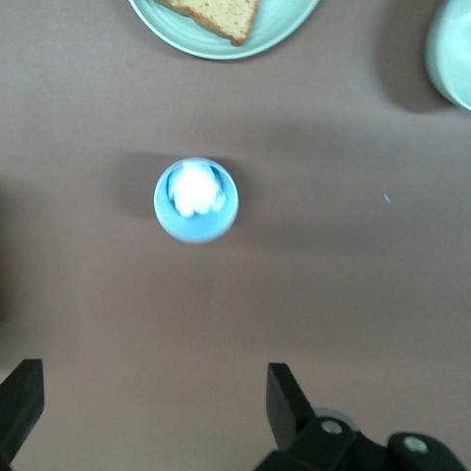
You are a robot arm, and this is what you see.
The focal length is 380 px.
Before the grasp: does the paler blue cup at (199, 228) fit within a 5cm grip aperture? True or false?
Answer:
False.
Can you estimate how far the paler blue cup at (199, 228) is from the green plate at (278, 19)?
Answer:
21.3cm.
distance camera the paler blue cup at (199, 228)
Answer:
39.1cm.
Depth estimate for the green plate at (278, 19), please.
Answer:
35.7cm.
